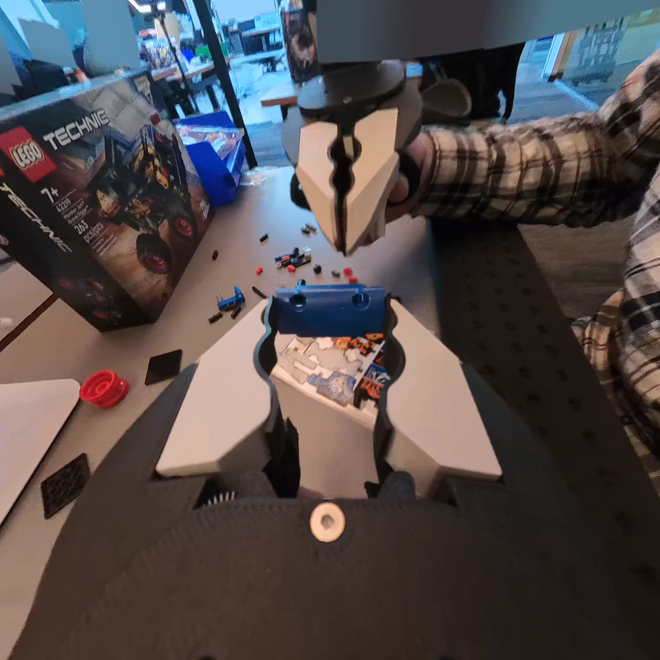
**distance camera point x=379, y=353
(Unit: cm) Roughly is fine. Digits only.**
25

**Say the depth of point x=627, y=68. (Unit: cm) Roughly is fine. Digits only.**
267

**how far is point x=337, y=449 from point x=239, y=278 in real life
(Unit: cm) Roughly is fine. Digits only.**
25

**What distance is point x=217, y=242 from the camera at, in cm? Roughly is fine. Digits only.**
42

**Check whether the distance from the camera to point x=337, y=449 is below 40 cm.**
yes

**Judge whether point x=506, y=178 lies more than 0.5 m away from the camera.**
no

